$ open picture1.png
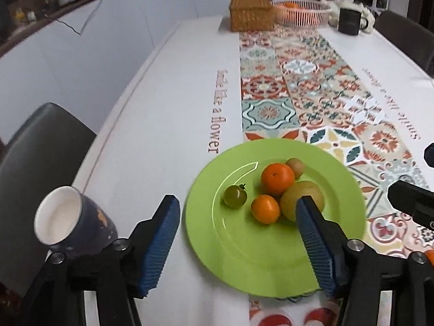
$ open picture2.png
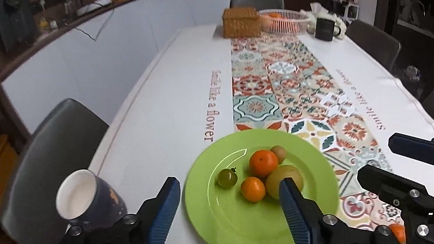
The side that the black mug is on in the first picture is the right.
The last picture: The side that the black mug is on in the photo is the right.
